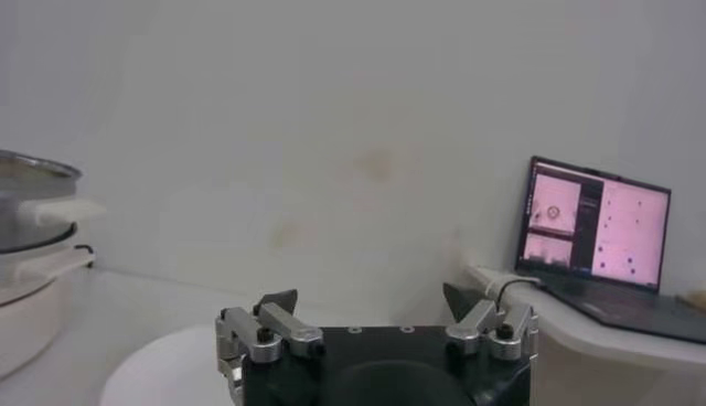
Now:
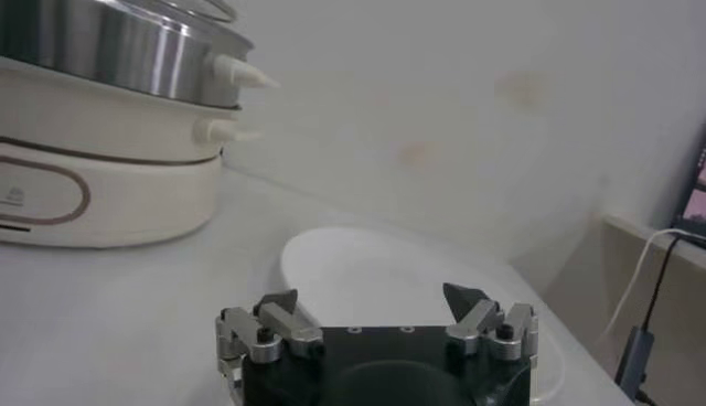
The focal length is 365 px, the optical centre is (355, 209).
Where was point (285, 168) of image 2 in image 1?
[162, 261]
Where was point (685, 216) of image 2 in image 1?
[525, 257]
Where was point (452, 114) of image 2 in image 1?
[315, 192]
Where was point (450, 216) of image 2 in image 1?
[329, 285]
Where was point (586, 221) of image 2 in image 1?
[450, 270]
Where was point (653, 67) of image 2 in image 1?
[476, 136]
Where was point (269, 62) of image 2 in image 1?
[134, 163]
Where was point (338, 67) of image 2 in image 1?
[202, 162]
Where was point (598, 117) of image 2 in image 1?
[441, 181]
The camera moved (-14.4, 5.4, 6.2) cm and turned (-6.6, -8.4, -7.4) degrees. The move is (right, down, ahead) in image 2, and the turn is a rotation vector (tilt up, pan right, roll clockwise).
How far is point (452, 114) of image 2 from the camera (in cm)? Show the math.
Match in image 1: (315, 192)
Lens distortion: small
With the camera's turn undone = (315, 192) rotated by (6.6, 8.4, 7.4) degrees = (374, 148)
Shift in x = 374 - 452 = -78 px
Pixels from centre = 374 - 355 = 19 px
Depth = (focal length * move right - pixels from centre * move ahead) / shift = (365 * (-14.4) - 19 * 6.2) / (-78) = (-5256 - 117.8) / (-78) = -5373.8 / (-78) = 68.9 cm
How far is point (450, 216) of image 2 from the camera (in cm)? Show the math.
Match in image 1: (329, 285)
Lens distortion: small
With the camera's turn undone = (329, 285) rotated by (6.6, 8.4, 7.4) degrees = (376, 241)
Shift in x = 376 - 450 = -74 px
Pixels from centre = 376 - 355 = 21 px
Depth = (focal length * move right - pixels from centre * move ahead) / shift = (365 * (-14.4) - 21 * 6.2) / (-74) = (-5256 - 130.2) / (-74) = -5386.2 / (-74) = 72.8 cm
